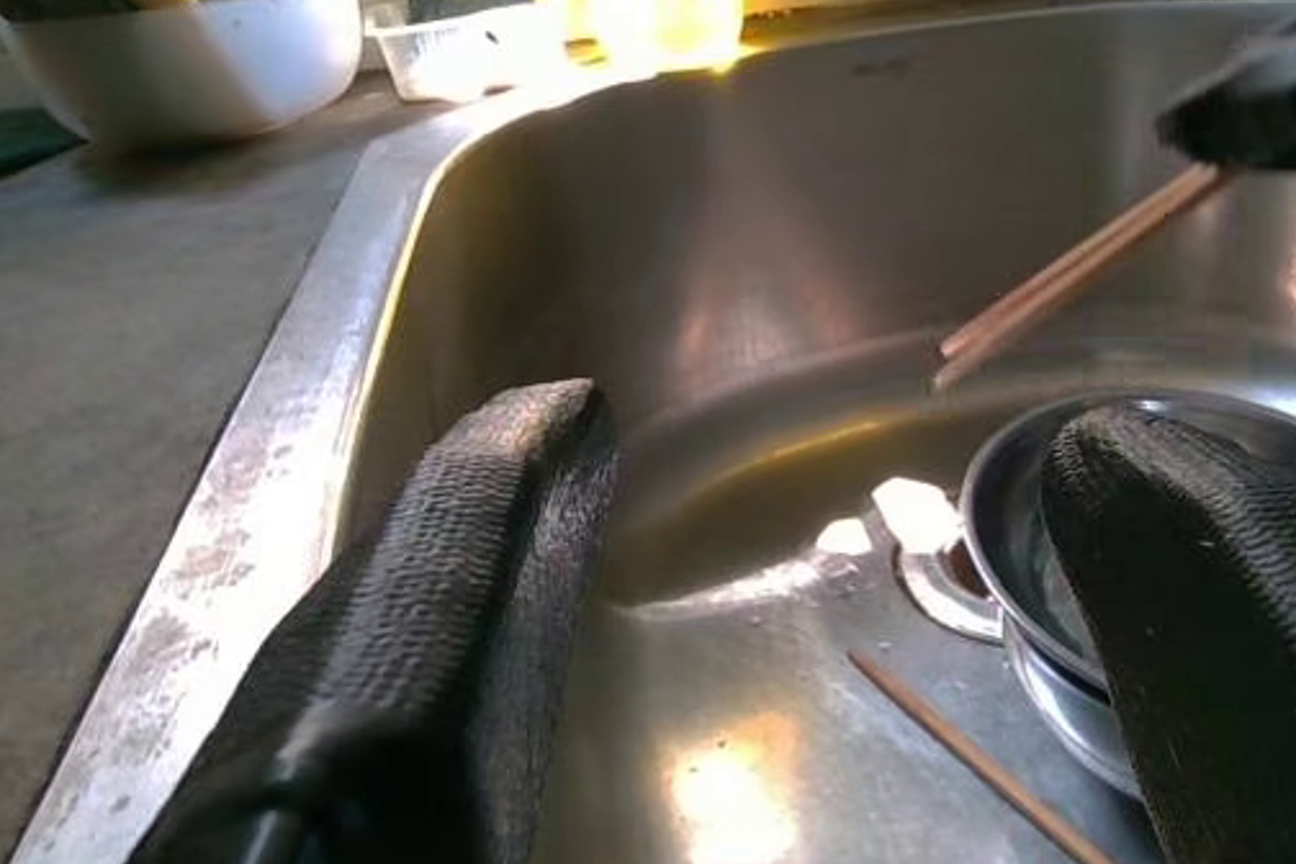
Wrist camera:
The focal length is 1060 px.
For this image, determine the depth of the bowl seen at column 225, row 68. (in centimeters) 40.0 centimeters.
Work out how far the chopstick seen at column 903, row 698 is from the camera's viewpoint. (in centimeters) 38.7 centimeters.
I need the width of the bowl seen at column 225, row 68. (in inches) 2.1 inches.
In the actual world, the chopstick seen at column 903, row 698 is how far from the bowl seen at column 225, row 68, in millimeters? 349 millimeters.
